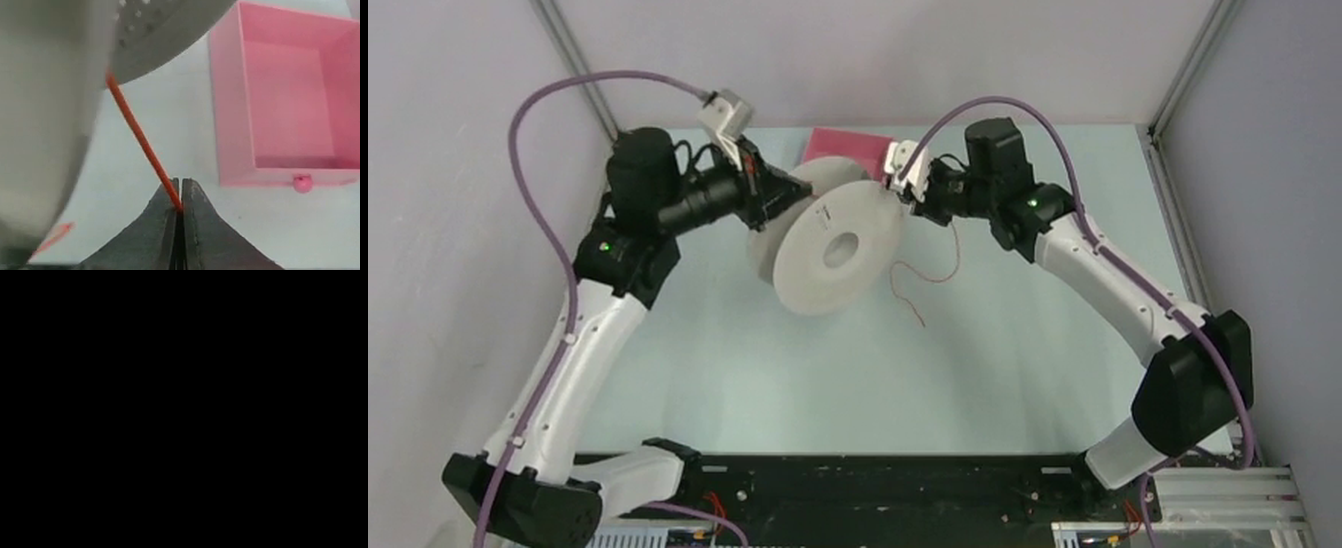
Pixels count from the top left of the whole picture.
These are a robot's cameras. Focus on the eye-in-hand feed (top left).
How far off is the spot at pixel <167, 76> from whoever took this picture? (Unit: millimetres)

About 456mm

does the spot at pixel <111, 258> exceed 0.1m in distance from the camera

Nope

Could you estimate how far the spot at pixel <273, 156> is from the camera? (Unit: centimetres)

About 47.0cm

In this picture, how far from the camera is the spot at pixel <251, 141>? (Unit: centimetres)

About 38.5cm

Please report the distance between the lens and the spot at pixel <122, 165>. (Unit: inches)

About 16.3in

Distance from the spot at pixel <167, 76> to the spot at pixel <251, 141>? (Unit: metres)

About 0.122m

